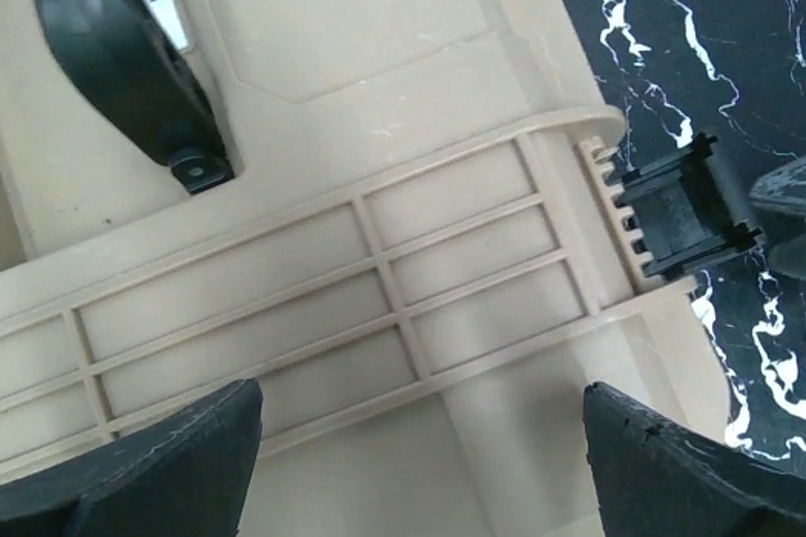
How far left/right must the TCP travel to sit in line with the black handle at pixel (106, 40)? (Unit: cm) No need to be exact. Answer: 7 centimeters left.
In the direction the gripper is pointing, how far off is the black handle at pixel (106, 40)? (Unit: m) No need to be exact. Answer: Roughly 0.04 meters.
